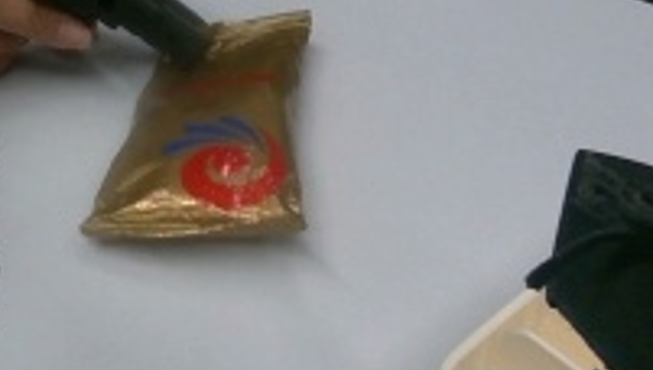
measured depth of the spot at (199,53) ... 379 mm.
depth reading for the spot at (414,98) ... 411 mm.
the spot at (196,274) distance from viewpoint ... 295 mm.
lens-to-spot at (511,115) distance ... 409 mm.
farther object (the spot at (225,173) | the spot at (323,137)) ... The spot at (323,137).
